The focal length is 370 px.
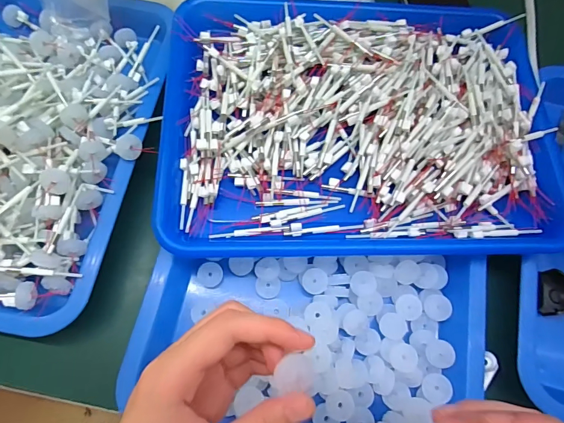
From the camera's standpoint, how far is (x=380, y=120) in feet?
1.02

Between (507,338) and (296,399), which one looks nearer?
(296,399)

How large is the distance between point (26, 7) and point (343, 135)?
36.1cm

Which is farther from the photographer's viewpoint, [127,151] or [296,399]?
[127,151]

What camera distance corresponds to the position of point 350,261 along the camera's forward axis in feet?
1.05

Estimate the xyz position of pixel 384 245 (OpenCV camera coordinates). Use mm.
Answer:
(83, 27, 301)

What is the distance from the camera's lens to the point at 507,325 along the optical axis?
0.982 feet

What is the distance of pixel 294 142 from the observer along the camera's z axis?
313mm

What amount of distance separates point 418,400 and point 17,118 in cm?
38.0

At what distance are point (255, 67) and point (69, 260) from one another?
0.22 meters

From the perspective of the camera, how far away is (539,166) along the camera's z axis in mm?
315

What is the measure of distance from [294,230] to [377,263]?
0.254 feet

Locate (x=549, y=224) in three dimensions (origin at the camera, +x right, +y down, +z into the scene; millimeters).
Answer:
(214, 10, 298)

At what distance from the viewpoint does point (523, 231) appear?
30.4 cm

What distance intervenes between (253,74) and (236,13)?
0.250 feet

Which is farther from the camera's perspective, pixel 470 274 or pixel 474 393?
pixel 470 274

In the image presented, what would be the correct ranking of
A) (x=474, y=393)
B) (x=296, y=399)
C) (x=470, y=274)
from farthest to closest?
(x=470, y=274), (x=474, y=393), (x=296, y=399)

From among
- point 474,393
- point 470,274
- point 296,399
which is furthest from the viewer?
point 470,274

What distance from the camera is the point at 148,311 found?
28.5 centimetres

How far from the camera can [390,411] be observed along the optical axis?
285 millimetres

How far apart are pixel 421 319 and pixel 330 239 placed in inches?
4.07

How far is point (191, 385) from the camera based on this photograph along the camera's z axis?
174 millimetres

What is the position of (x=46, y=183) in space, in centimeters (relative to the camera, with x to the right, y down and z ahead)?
(-17.9, -2.1, 28.6)
